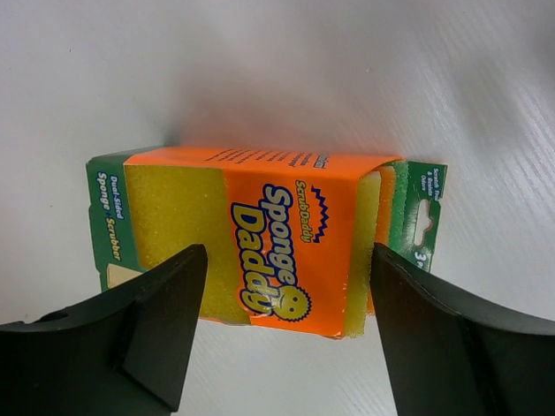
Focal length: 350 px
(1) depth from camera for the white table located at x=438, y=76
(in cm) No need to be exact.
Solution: 17
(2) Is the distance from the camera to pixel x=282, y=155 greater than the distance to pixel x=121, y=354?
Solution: yep
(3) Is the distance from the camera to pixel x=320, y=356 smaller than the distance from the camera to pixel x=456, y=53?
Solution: nope
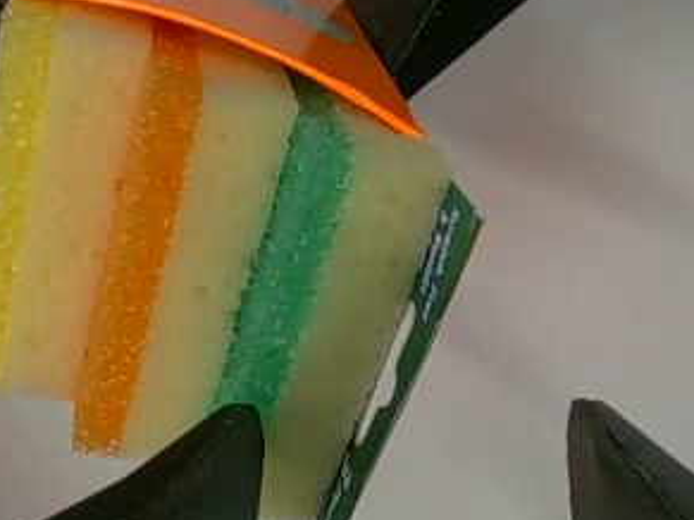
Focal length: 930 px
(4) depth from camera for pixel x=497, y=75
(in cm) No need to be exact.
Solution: 30
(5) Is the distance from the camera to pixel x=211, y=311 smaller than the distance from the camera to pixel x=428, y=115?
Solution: yep
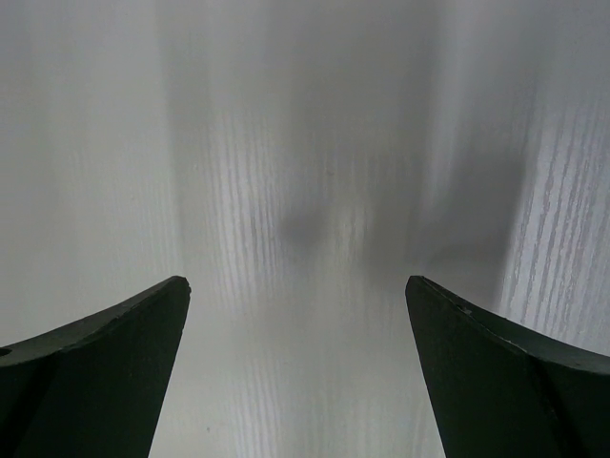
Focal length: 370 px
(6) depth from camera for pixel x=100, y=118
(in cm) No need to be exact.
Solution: 19
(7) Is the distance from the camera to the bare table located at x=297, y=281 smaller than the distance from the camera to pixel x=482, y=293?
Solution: nope
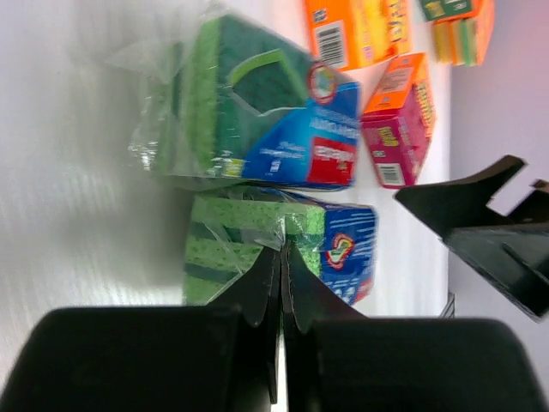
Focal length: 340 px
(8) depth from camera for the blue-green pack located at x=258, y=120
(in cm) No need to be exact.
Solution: 15
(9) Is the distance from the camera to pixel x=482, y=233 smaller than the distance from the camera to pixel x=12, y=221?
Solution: nope
